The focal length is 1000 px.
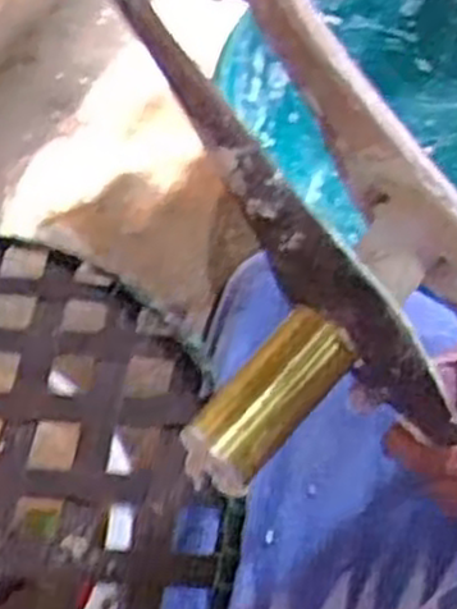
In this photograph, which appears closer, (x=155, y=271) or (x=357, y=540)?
(x=357, y=540)

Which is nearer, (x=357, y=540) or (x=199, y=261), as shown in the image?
(x=357, y=540)

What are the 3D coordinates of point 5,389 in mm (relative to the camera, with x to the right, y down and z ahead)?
(-122, 47, 565)

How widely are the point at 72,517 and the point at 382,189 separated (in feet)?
0.73

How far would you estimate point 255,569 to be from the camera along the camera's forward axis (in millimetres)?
535

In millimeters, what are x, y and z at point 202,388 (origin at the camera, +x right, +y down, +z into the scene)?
(-13, 45, 539)

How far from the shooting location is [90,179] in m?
0.99

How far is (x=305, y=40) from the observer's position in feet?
1.26

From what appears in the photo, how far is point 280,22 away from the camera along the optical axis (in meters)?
0.38

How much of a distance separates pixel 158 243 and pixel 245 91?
0.17 metres

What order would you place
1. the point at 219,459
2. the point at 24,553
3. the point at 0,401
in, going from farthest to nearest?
the point at 0,401 > the point at 24,553 > the point at 219,459

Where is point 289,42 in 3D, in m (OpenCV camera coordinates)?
(0.024, -0.102, 0.388)

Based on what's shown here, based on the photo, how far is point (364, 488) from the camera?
54.5 centimetres

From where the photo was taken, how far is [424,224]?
1.414ft

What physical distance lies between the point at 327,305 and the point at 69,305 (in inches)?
8.44

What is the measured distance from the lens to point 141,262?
0.92 m

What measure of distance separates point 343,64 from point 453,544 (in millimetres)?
277

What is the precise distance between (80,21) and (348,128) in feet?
2.65

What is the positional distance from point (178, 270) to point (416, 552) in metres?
0.43

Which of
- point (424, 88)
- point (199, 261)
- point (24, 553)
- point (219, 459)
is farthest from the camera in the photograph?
point (424, 88)

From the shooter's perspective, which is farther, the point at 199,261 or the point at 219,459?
the point at 199,261

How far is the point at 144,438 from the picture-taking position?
1.721 feet

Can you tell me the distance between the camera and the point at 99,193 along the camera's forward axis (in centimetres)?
98.5
